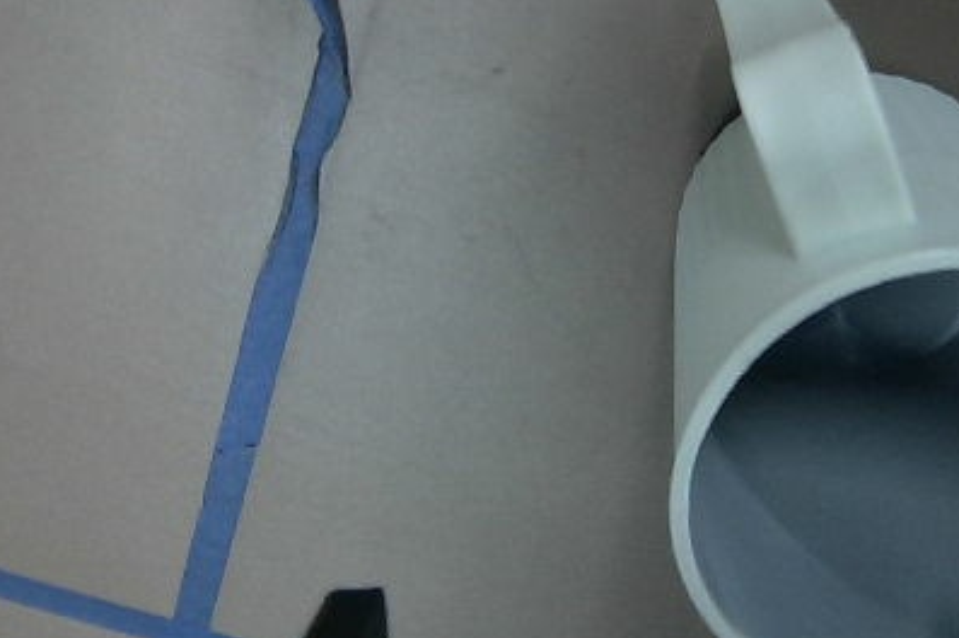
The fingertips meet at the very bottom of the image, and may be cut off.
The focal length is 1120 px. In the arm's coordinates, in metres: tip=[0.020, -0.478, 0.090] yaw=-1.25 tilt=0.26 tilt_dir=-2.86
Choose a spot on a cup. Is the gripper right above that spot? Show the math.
Cup: pixel (948, 426)
Going straight down, the gripper lands at: (716, 557)
Gap right in the image ≈ 0.052 m
Gap up in the image ≈ -0.017 m, after correcting for the viewing angle (in raw pixels, the point is above the landing spot)
Image right, in the arm's axes = (cos(yaw), sin(yaw)) = (cos(-1.25), sin(-1.25)) = (0.315, -0.949)
Image up, in the arm's axes = (-sin(yaw), cos(yaw)) = (0.949, 0.315)
Move = gap right × image right + gap up × image up = 0.052 × (0.315, -0.949) + (-0.017) × (0.949, 0.315) = (0.000, -0.055) m
Target = tip + move = (0.020, -0.478) + (0.000, -0.055) = (0.020, -0.533) m
Length of the move = √(0.000² + (-0.055)²) = 0.055 m
Lined up (within 0.02 m)? 0.055 ≥ 0.02, so no
